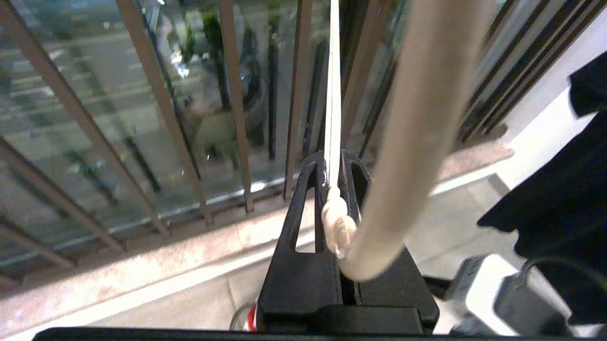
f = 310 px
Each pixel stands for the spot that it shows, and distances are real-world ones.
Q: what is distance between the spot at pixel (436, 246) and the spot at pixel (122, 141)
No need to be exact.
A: 127 cm
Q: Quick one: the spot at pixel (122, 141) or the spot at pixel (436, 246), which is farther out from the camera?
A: the spot at pixel (436, 246)
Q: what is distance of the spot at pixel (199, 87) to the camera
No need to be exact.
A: 61 cm
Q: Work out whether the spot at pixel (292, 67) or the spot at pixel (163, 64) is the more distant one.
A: the spot at pixel (292, 67)
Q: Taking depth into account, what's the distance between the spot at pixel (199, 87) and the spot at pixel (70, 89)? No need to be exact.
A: 21 cm
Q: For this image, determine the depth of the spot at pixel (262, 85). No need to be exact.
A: 67 cm
